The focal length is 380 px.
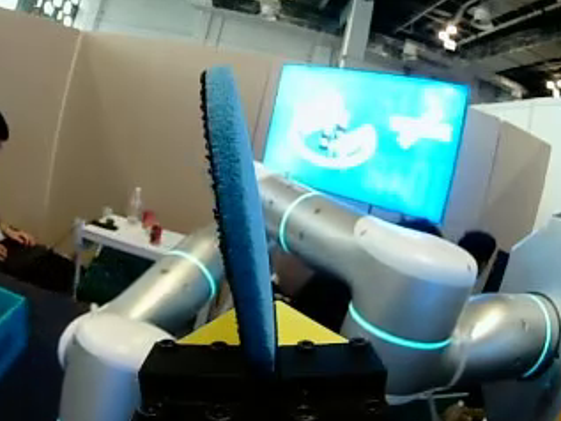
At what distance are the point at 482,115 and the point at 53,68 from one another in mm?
3011

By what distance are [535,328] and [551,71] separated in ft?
24.442

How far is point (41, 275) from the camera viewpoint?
1.588 metres

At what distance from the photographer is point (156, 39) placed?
7.431ft

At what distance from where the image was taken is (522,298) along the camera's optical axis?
0.414 metres

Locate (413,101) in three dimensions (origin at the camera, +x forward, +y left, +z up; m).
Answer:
(1.607, -0.621, 0.489)

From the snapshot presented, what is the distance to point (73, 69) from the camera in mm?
2332

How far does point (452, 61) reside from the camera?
6351 millimetres

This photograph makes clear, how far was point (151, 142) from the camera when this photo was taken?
236.8cm

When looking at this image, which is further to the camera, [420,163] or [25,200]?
[25,200]

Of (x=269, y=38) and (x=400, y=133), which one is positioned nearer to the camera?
(x=400, y=133)

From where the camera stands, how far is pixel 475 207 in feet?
7.417

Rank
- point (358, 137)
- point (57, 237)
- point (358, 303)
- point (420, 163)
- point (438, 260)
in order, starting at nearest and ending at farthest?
point (438, 260), point (358, 303), point (420, 163), point (358, 137), point (57, 237)

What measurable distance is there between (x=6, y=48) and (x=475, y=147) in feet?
10.572

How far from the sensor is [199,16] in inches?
260.30

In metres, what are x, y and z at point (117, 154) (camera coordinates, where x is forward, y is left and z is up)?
(2.396, 1.125, 0.364)

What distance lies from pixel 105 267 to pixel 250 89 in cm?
139.8

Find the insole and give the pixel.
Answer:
(234, 207)
